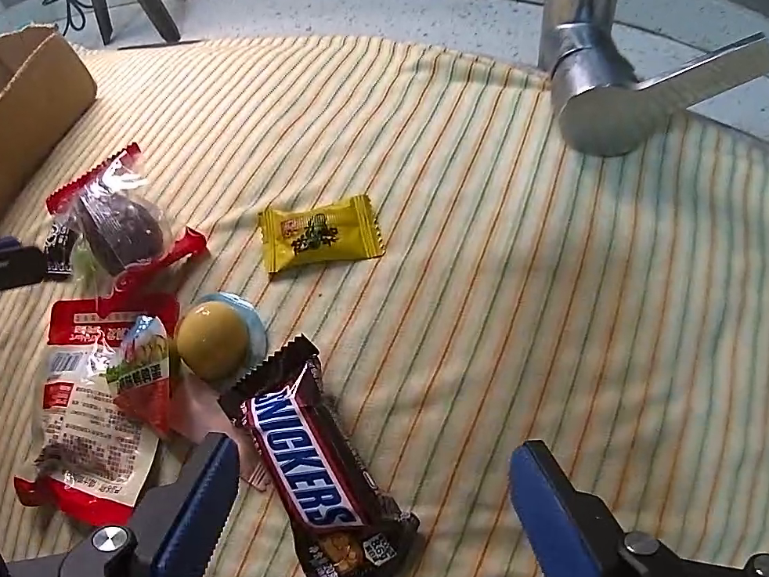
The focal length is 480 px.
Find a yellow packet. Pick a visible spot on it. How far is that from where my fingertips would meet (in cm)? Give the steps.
Where the fingertips would meet: pixel (373, 452), depth ≈ 12.9 cm
Yellow packet: pixel (342, 228), depth ≈ 19.0 cm
Ahead = object depth - fingertip depth = 19.0 - 12.9 = 6.1 cm
Right of the fingertips ≈ -1.2 cm
Down from the fingertips ≈ -7.3 cm
Straight-line distance = √(ahead² + right² + down²) = √(6.1² + (-1.2)² + (-7.3)²) = 9.6 cm
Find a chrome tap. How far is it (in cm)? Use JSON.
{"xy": [608, 112], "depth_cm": 16.6}
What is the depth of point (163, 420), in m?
0.16
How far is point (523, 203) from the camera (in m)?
0.19
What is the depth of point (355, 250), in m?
0.19
